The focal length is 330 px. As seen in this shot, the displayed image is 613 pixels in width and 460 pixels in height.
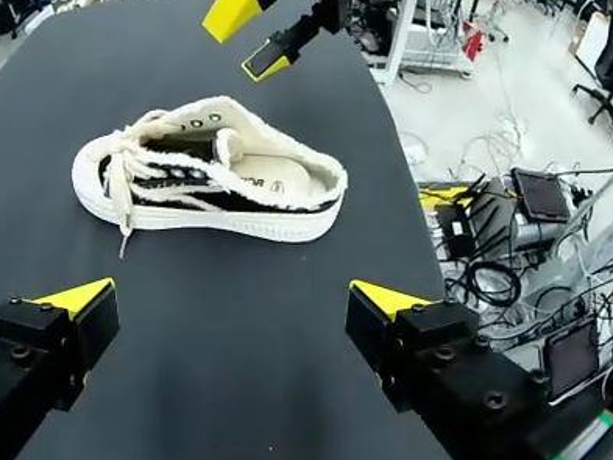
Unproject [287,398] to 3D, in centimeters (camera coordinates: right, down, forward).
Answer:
(-0.8, 13.4, 23.7)

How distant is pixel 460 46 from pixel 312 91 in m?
1.743

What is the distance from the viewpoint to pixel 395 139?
374 mm

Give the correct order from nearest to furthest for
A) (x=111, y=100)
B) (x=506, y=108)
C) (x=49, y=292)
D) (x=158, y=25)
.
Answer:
(x=49, y=292), (x=111, y=100), (x=158, y=25), (x=506, y=108)

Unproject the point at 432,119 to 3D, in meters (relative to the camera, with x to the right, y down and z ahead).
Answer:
(0.675, -0.531, 1.554)

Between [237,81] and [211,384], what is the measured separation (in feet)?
1.170

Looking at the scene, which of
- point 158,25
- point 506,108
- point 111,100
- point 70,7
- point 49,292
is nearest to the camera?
point 49,292

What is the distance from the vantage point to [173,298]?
260mm

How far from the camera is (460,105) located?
5.405 feet

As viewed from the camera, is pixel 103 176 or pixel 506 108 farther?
pixel 506 108

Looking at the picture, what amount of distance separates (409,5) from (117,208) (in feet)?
5.024

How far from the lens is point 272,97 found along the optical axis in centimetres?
38.5

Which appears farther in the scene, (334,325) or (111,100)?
(111,100)

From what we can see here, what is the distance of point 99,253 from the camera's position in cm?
26.6

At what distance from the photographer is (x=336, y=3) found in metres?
0.223

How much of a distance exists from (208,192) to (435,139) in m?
1.486

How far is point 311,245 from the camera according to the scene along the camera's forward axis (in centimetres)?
29.9

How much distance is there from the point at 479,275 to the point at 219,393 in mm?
1054

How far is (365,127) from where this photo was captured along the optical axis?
37.8 cm

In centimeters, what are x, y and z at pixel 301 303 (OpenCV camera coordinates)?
(-0.2, 6.2, 27.4)

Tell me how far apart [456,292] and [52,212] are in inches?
42.22

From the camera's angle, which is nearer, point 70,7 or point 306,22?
point 306,22

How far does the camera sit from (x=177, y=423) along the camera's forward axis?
0.702 ft
